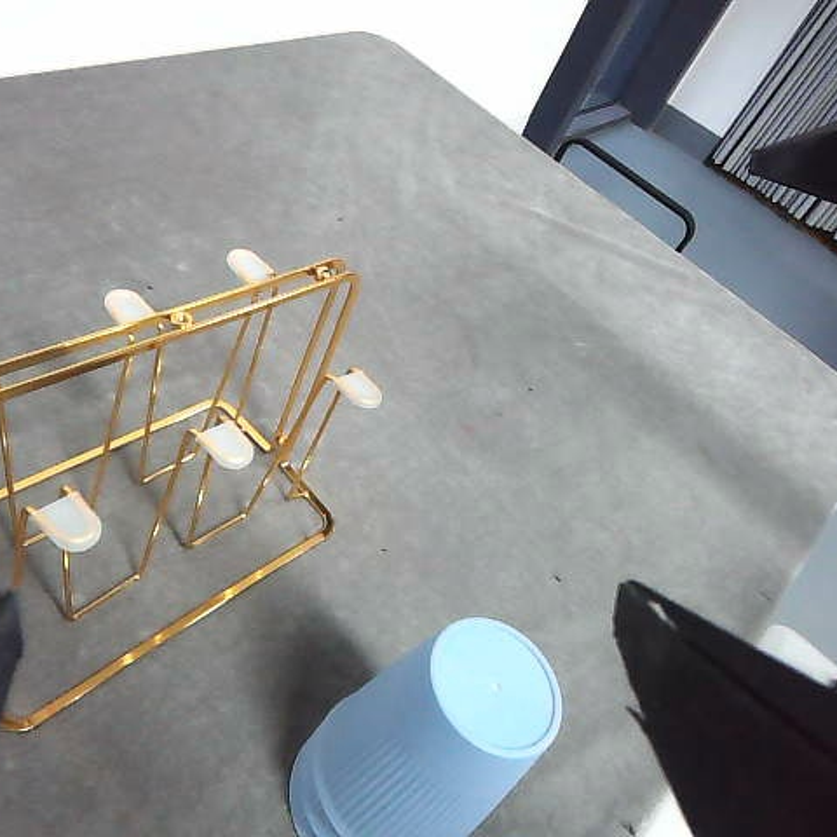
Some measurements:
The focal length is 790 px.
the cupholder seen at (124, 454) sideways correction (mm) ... 128 to the left
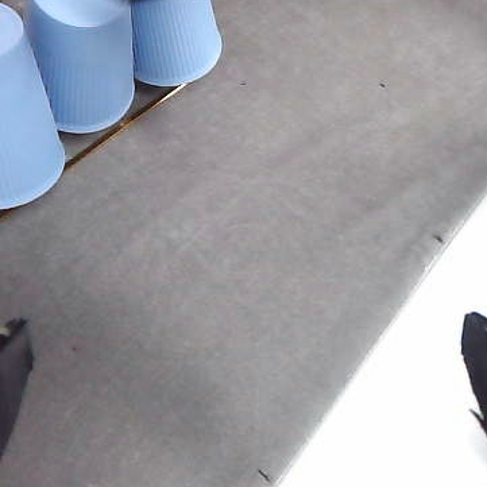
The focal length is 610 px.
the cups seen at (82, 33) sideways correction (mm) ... 99 to the left
